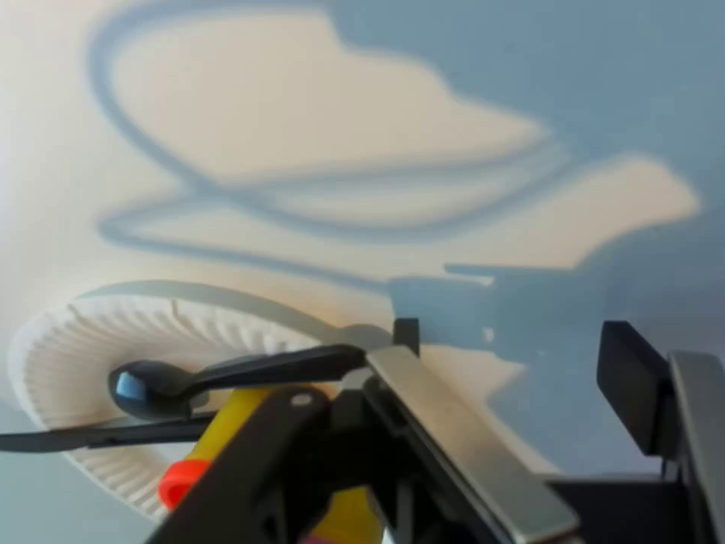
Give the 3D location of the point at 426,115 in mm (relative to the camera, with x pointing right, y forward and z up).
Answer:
(16, 137, 39)

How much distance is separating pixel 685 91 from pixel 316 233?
10.7cm

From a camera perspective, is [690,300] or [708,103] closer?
[708,103]

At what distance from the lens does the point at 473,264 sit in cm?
16.5

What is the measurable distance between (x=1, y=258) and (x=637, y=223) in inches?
9.30

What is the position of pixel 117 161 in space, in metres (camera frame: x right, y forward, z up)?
(-0.076, 0.180, 0.034)

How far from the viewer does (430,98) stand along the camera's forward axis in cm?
13.4

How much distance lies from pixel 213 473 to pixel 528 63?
4.09 inches

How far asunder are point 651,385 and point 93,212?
184mm

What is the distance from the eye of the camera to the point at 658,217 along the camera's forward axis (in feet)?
0.446

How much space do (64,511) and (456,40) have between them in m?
0.452

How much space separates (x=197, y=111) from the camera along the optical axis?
157 mm

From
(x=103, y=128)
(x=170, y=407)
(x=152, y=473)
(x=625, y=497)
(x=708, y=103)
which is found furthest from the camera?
(x=152, y=473)

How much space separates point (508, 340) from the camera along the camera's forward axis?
0.600ft

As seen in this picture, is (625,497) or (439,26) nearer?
(625,497)

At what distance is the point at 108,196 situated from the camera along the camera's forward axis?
0.631 ft

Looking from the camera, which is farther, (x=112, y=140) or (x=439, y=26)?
(x=112, y=140)

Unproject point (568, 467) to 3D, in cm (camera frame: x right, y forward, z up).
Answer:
(8.6, 22.4, -8.1)

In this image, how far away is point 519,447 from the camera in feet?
0.735

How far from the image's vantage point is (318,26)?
0.130m

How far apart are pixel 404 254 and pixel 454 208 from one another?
0.025 meters

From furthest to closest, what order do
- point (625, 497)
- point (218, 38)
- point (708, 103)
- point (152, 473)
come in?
point (152, 473)
point (218, 38)
point (708, 103)
point (625, 497)

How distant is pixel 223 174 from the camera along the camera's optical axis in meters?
0.170
